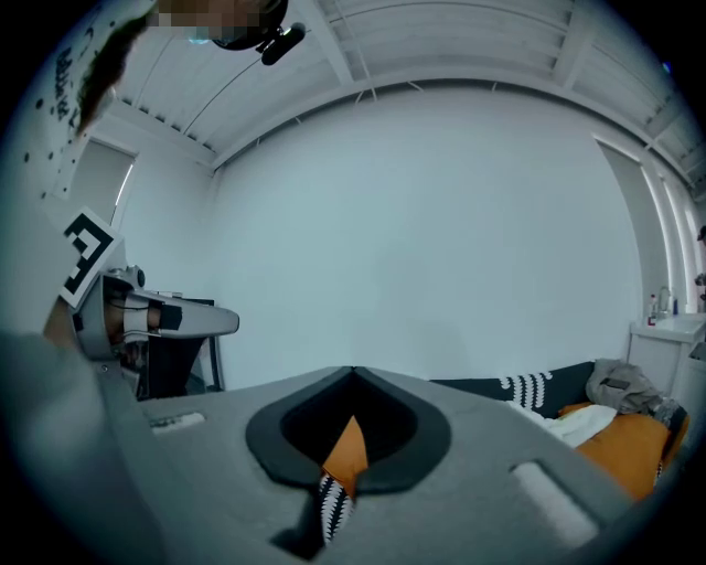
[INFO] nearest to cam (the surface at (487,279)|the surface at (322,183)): the surface at (487,279)
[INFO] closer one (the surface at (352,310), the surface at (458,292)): the surface at (458,292)
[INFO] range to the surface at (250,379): 1.076m
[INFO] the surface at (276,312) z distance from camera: 1.029m
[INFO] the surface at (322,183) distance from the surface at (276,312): 0.916m
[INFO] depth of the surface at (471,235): 0.702m
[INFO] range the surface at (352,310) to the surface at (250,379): 1.026m
